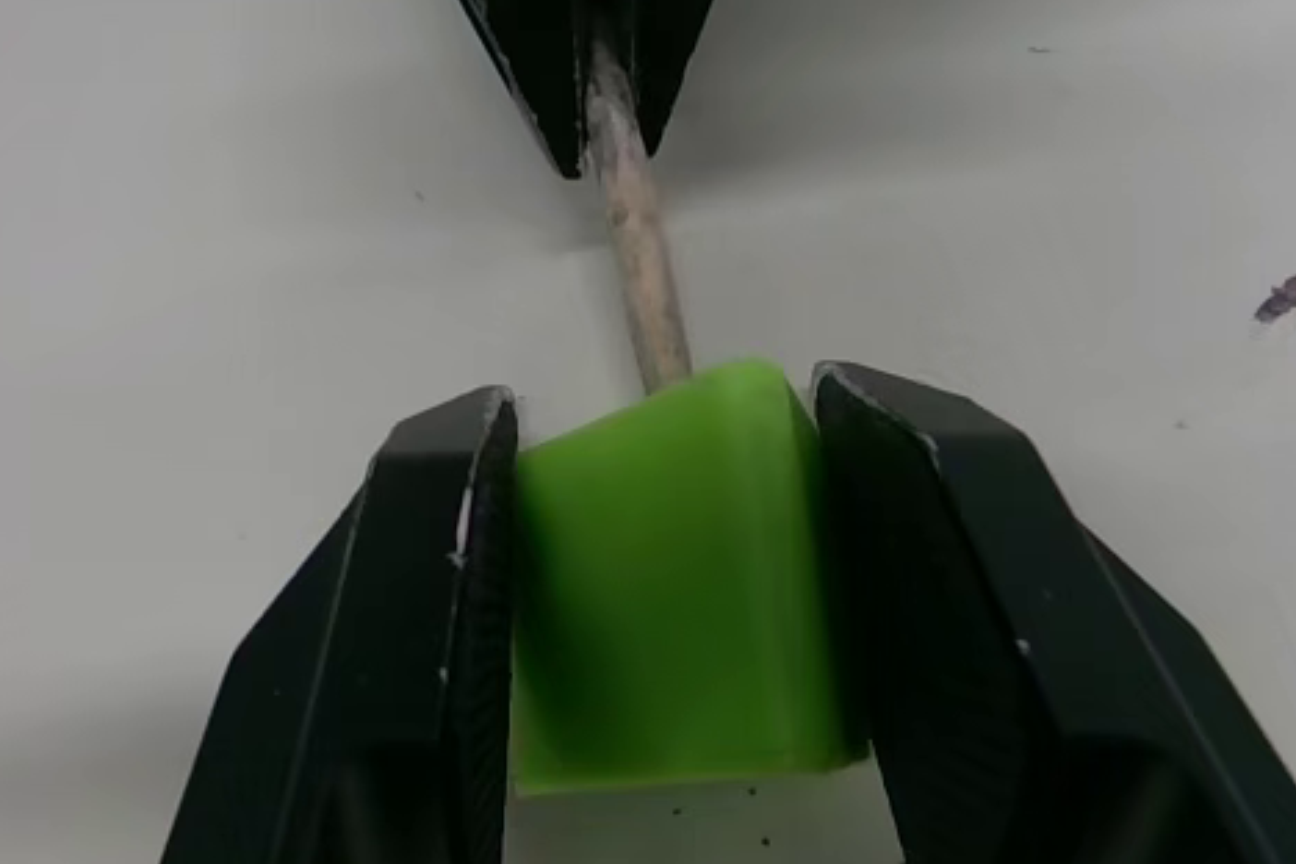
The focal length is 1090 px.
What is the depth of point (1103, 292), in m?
0.11
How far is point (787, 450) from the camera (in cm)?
8.1
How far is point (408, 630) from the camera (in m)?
0.06
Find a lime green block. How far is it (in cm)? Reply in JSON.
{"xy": [668, 618], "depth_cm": 8.1}
